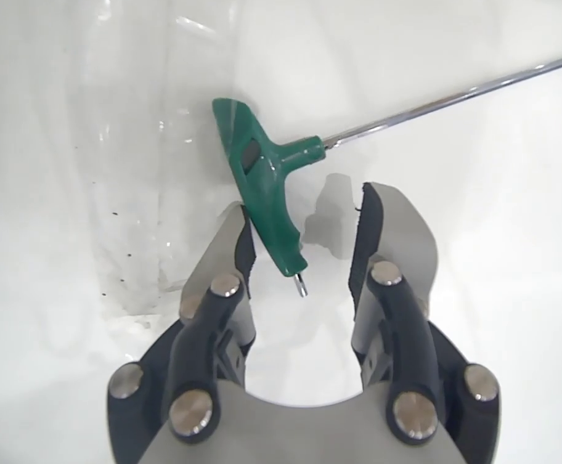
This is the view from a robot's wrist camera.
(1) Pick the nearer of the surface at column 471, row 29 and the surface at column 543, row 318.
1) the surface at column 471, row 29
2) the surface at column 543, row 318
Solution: 1)
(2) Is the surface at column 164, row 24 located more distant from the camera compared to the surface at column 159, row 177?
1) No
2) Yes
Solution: 1)
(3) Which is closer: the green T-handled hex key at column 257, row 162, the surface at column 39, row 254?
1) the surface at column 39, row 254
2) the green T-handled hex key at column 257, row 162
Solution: 2)
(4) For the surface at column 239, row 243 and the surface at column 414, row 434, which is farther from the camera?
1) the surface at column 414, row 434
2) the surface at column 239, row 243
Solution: 2)
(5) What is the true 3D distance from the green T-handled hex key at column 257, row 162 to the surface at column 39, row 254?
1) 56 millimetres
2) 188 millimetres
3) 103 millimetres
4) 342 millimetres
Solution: 3)
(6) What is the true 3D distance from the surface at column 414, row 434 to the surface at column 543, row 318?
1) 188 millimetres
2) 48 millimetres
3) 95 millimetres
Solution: 1)
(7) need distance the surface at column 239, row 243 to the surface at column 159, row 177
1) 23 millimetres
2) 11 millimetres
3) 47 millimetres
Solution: 3)
